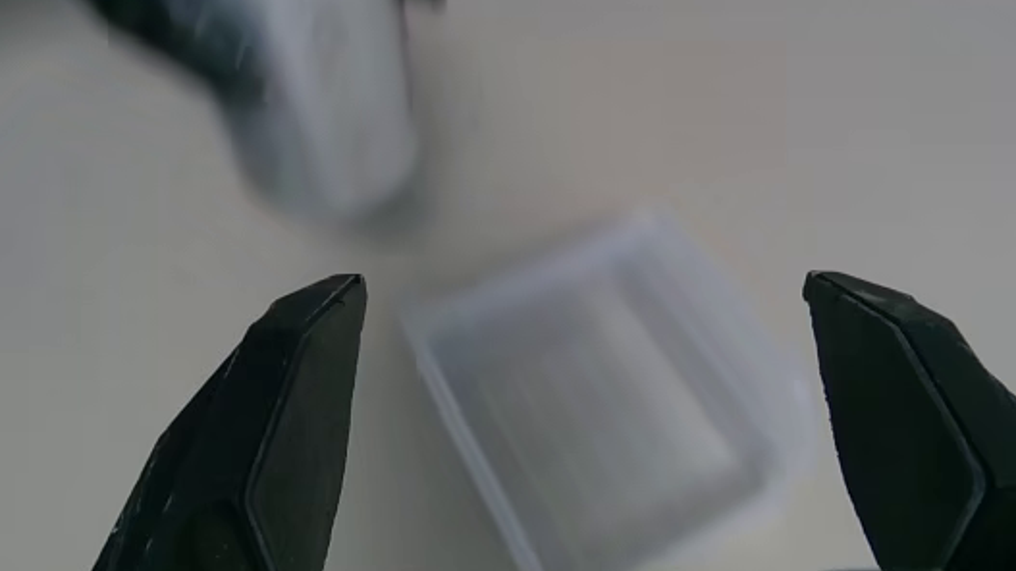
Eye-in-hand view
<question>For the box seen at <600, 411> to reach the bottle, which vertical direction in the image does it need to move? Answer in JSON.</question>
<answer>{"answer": "up"}</answer>
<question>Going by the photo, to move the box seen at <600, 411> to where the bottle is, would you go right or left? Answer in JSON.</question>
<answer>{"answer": "left"}</answer>
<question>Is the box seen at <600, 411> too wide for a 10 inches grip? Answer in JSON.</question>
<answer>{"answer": false}</answer>
